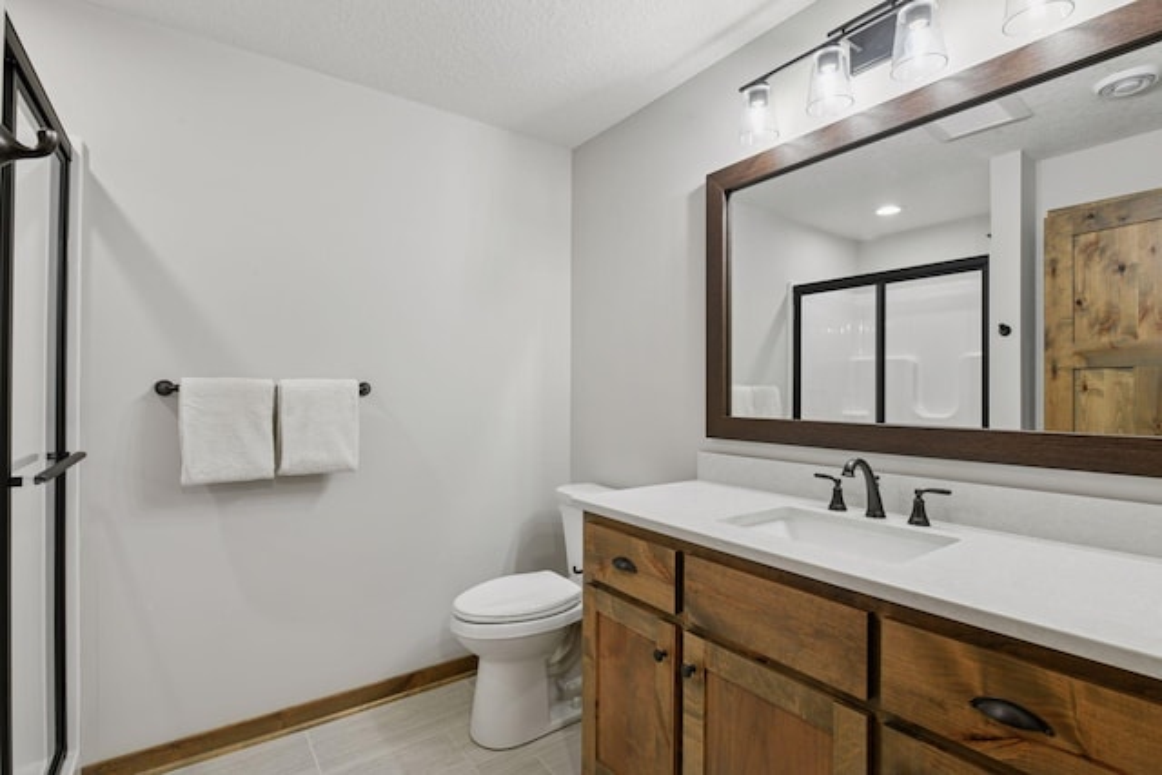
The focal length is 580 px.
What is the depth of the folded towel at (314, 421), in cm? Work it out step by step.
Endpoints: (318, 378), (318, 474)
Physical size: about 33.2 cm
Apparent size = 474 - 378 = 96 px
Depth = focal length * physical size / apparent size = 580 * 33.2 / 96 = 200.6 cm
